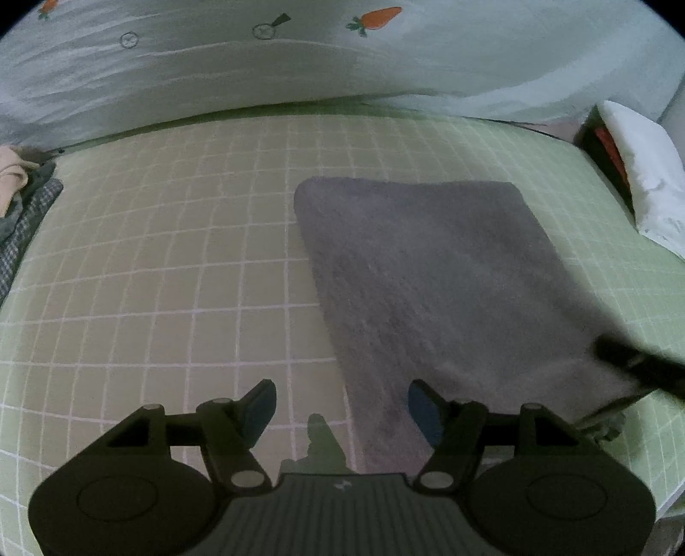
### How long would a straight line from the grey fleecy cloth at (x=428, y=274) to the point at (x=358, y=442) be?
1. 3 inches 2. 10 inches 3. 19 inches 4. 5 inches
4.

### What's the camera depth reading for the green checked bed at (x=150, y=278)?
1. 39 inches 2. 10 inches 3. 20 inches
2.

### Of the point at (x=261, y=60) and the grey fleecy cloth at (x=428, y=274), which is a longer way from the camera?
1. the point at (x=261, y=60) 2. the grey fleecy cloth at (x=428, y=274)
1.

